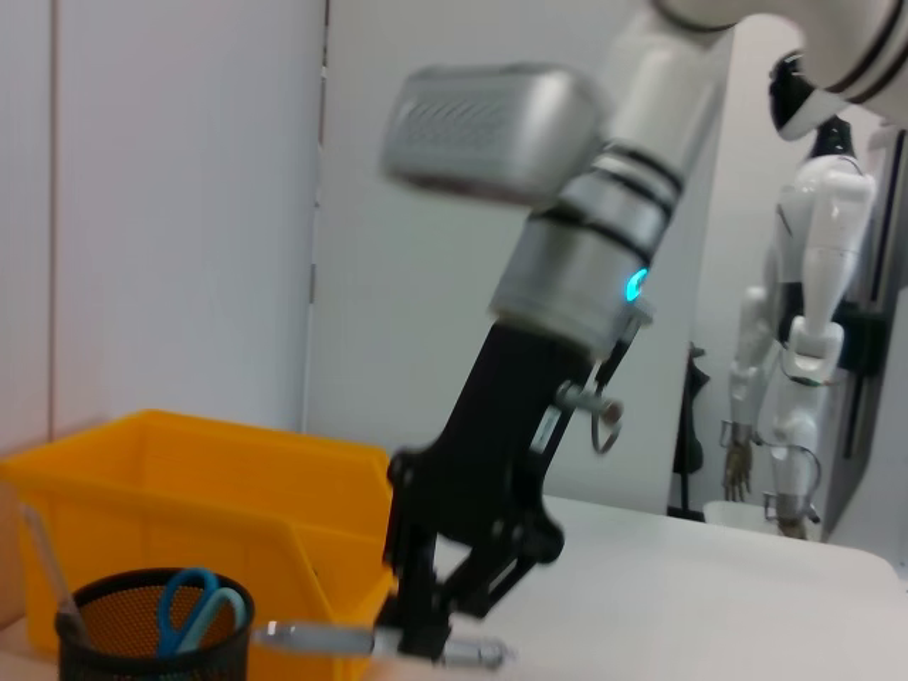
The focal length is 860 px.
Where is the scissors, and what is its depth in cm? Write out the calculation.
Position in the image: (185, 639)
Edge pixels: (157, 624), (233, 589)
Apparent span = √((233 − 157)² + (624 − 589)²) = 84 px
Real span ≈ 4.0 cm
Depth = focal length × real span / apparent span = 860 × 4.0 / 84 = 41.0 cm
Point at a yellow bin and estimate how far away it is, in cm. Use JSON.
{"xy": [131, 471], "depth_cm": 59.7}
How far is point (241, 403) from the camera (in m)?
0.81
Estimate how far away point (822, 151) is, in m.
2.09
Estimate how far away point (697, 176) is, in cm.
80.9
